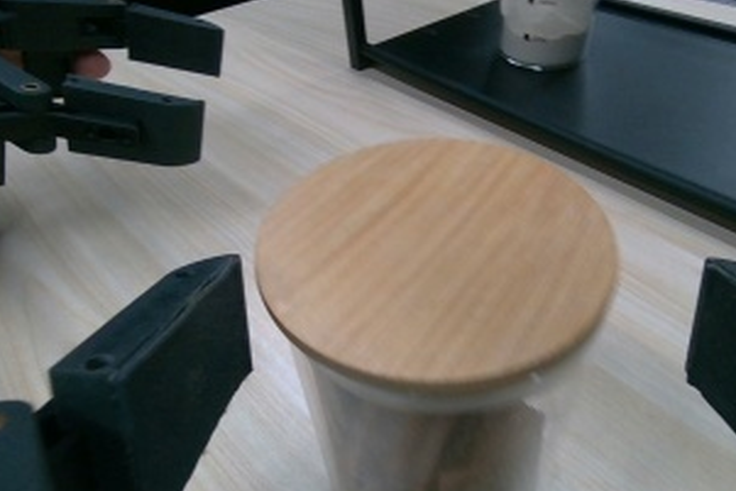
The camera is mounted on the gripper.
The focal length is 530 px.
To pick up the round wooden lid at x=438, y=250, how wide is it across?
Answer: 6.4 cm.
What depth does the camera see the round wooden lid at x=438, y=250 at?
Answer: 9.8 cm.
